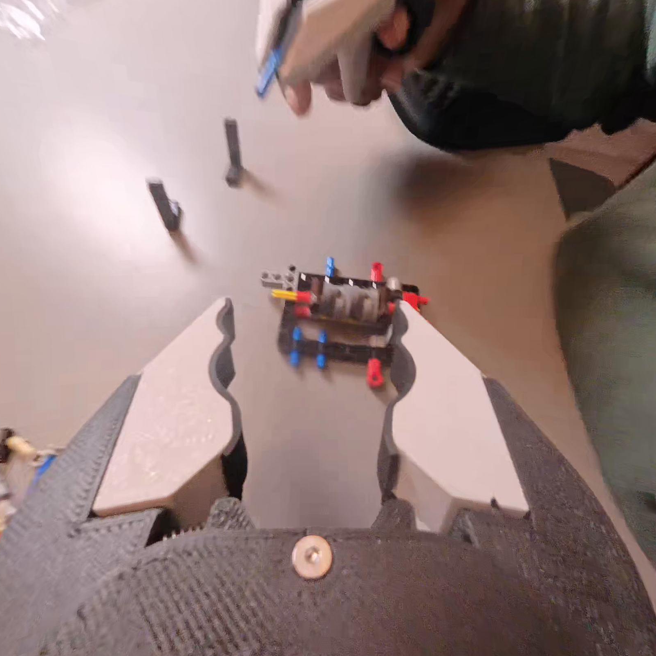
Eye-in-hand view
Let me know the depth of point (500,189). around 11.5 in
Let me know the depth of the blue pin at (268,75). around 5.3 in
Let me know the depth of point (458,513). around 2.5 in
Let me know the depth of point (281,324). around 8.0 in
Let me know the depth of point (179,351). around 3.8 in
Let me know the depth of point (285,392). around 7.5 in
